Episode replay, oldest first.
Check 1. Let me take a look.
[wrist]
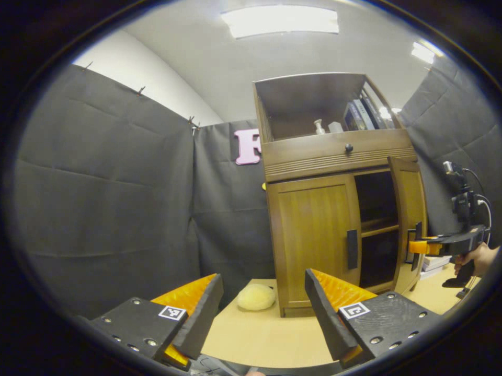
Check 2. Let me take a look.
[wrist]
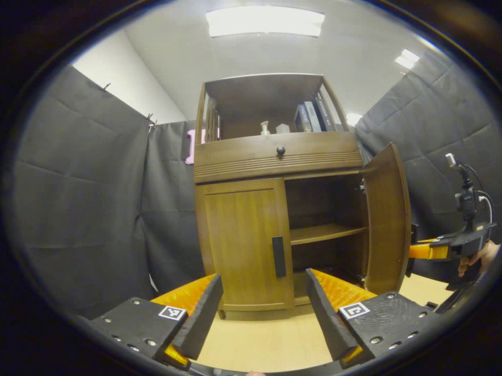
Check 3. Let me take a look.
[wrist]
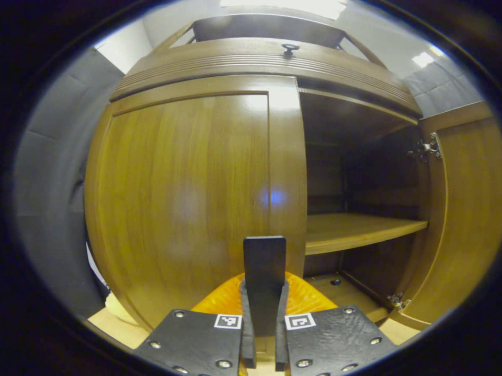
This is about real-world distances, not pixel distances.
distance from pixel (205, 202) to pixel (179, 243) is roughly 5.5cm
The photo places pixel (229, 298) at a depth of 9.4cm.
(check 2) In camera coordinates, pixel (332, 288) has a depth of 9.2cm.
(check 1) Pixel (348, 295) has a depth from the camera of 7.7cm.
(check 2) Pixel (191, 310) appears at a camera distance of 7.1cm.
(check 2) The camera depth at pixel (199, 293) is 9.7cm.
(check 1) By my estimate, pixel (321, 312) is 7.3cm from the camera.
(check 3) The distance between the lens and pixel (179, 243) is 14.9cm.
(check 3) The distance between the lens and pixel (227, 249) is 14.7cm.
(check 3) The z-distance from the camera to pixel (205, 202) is 15.2cm.
